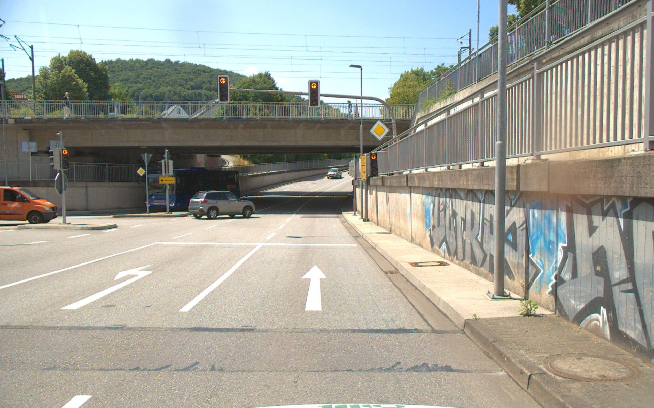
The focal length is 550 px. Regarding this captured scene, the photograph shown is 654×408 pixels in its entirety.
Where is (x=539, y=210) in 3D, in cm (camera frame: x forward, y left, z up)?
(699, -263, -12)

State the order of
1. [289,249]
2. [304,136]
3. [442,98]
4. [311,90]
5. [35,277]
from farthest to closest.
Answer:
[304,136] > [442,98] > [311,90] > [289,249] > [35,277]

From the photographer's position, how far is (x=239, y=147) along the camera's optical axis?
46676 millimetres

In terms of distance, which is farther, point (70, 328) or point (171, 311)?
point (171, 311)

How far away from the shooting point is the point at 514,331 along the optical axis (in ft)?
18.6

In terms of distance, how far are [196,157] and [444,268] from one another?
5753 cm

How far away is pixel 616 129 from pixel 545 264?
2.10 m

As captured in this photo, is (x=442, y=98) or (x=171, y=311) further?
(x=442, y=98)

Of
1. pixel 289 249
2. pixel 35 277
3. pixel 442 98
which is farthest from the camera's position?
pixel 442 98

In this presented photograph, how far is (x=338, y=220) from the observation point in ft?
104

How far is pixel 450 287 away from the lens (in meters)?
8.40

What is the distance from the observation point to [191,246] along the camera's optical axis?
16.3 meters

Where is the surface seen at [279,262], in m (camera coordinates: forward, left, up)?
(12.68, 1.22, -1.37)

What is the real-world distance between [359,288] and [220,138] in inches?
1363

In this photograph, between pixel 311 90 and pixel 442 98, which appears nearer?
pixel 311 90

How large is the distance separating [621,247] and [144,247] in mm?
13730

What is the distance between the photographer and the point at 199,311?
7151 mm

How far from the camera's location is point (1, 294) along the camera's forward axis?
832 centimetres

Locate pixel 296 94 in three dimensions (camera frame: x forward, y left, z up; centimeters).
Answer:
(2174, 143, 402)

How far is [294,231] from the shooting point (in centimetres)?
2337

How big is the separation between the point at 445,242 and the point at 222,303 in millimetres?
6000

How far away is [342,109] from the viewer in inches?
1759

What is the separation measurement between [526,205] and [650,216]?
110 inches
